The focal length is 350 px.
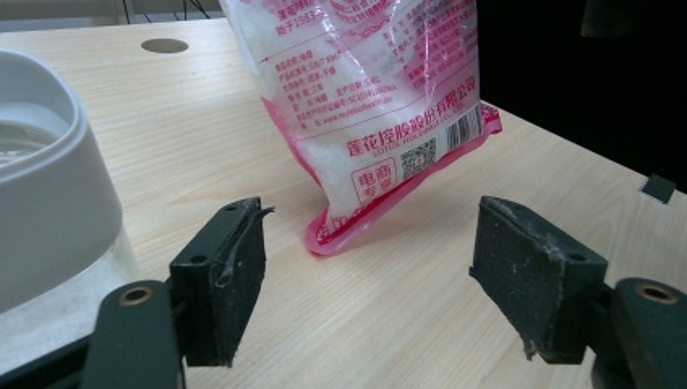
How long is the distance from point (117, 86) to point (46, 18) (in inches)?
57.01

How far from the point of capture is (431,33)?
18.9cm

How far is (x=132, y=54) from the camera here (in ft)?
1.219

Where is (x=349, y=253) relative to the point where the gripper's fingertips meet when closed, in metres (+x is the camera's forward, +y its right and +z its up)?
(0.095, -0.006, -0.027)

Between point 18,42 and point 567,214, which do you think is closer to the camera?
point 567,214

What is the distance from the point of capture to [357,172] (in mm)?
196

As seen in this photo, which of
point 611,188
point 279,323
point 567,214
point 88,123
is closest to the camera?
point 88,123

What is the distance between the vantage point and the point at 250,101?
0.332m

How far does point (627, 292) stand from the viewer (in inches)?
2.46

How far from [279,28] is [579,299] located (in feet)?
0.539

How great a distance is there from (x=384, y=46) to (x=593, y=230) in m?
0.217

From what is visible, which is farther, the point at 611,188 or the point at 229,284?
the point at 611,188

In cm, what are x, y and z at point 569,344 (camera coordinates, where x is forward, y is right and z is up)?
(7.2, 4.7, -3.1)

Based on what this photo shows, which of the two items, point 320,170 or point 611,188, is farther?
point 611,188

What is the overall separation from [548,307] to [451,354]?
0.113 m

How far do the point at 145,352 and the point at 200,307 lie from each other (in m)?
0.017

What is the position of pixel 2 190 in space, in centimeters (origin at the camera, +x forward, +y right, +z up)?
(7.2, -7.0, 0.1)

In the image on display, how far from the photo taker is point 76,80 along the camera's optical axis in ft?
1.020

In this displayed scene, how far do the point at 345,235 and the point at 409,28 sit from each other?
0.121m

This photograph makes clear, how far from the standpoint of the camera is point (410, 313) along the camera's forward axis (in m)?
0.184

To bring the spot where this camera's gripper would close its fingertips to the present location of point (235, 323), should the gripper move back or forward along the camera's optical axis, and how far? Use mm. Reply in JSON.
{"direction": "back", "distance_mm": 37}

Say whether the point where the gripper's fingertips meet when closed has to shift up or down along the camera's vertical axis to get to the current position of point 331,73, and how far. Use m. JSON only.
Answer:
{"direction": "up", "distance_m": 0.069}

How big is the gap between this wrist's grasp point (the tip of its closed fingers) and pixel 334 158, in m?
0.086

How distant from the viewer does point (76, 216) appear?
0.088 m

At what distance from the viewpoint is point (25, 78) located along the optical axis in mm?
107

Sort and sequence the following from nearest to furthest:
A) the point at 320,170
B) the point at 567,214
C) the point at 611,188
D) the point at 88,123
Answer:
the point at 88,123, the point at 320,170, the point at 567,214, the point at 611,188

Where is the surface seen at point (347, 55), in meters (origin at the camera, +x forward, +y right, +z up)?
(0.178, 0.002, 0.070)
